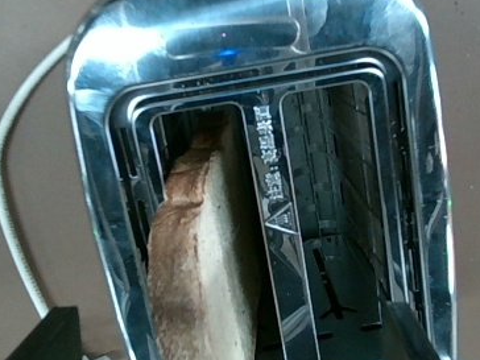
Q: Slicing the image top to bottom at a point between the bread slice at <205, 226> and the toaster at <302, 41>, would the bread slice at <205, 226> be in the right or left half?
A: left
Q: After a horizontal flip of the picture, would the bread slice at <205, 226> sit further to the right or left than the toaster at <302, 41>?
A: right
